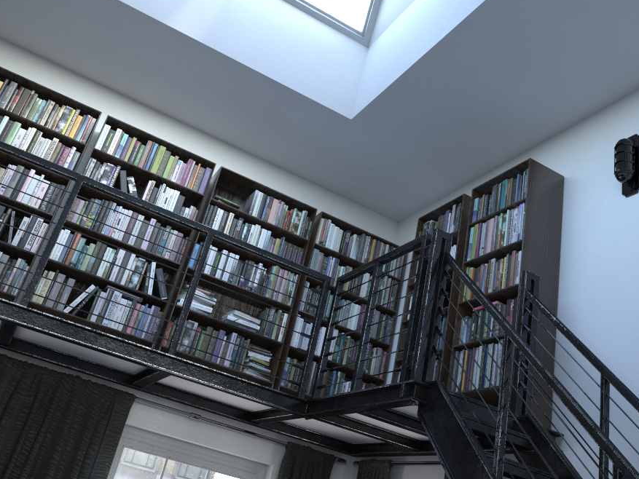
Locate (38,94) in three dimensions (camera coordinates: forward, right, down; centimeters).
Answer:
(458, -200, -104)

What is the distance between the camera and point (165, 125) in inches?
203

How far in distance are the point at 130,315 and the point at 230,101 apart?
5.66 feet

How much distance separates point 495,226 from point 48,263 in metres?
2.90

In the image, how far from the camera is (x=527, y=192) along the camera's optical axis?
3911 mm

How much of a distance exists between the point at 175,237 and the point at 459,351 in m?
2.13

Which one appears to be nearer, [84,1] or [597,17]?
[597,17]

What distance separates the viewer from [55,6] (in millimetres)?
4289

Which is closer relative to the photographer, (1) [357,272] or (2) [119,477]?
(1) [357,272]

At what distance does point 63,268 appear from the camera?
4271 mm

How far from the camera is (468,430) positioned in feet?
8.92

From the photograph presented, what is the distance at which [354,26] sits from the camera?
493cm

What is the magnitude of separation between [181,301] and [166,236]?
0.47 meters

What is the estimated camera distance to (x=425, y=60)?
3.98 metres

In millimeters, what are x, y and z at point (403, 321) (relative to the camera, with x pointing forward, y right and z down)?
(4632, 599, 585)

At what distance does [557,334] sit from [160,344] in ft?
8.23

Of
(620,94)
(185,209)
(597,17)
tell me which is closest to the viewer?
(597,17)

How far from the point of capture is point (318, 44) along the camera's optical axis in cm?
477

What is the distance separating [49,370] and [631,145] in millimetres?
3783

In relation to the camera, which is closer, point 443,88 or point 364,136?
point 443,88

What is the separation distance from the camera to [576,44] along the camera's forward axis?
11.8 feet

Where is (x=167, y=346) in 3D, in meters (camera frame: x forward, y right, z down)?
(4.38, -1.03, 0.72)

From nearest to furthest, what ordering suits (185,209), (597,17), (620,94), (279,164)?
(597,17) < (620,94) < (185,209) < (279,164)
